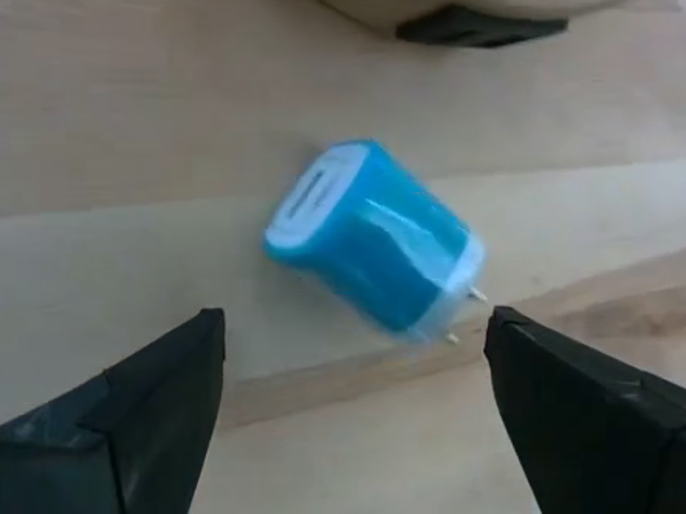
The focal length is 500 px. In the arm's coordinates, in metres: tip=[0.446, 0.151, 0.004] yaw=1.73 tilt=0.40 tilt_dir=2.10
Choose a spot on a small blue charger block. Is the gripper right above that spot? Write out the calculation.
Small blue charger block: at (364, 229)
Going straight down, the gripper lands at: (333, 308)
Gap right in the picture ≈ -0.004 m
Gap up in the picture ≈ 0.024 m
Picture right, in the arm's axes = (cos(yaw), sin(yaw)) = (cos(1.73), sin(1.73)) = (-0.159, 0.987)
Picture up, in the arm's axes = (-sin(yaw), cos(yaw)) = (-0.987, -0.159)
Move = gap right * picture right + gap up * picture up = -0.004 * (-0.159, 0.987) + 0.024 * (-0.987, -0.159) = (-0.023, -0.008) m
Target = tip + move = (0.446, 0.151) + (-0.023, -0.008) = (0.423, 0.143) m
Distance to move = sqrt((-0.023)^2 + (-0.008)^2) = 0.024 m
Lined up (within 0.02 m)? 0.024 >= 0.02, so no
